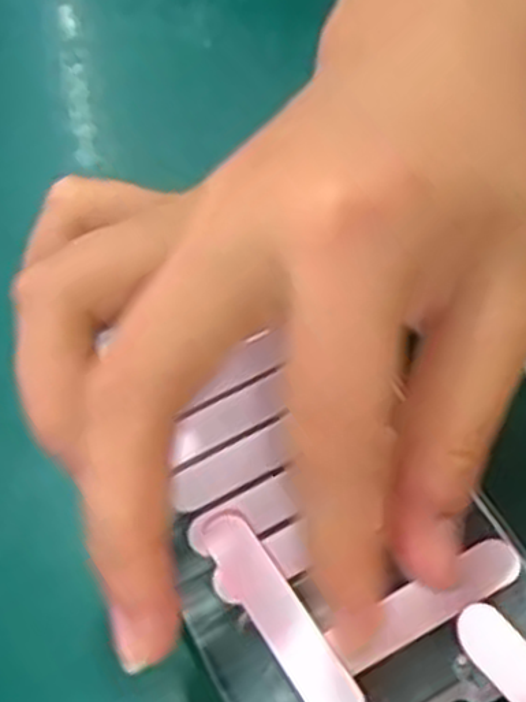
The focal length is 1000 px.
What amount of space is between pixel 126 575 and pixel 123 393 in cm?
3.0

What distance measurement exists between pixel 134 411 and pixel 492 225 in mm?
76

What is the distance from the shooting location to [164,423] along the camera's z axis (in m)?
0.17

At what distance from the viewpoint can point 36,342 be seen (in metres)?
0.18

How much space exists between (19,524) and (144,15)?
184 mm

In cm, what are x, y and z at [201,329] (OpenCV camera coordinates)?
(-1.1, -0.4, 17.0)

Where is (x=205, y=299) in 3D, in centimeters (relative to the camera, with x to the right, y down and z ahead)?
(-1.0, -0.9, 17.2)

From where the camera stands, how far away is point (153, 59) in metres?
0.32

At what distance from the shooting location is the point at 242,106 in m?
0.32

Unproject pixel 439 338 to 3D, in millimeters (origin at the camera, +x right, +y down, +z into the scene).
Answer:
(33, -2, 185)

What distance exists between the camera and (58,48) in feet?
1.08

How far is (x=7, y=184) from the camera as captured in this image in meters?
0.30

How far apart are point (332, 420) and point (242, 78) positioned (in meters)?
0.18

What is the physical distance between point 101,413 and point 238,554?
0.06 metres

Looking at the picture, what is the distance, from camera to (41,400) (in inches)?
7.11

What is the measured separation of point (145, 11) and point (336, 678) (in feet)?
0.76

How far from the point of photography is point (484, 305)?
18.7 cm

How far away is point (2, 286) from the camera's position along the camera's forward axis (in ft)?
0.91
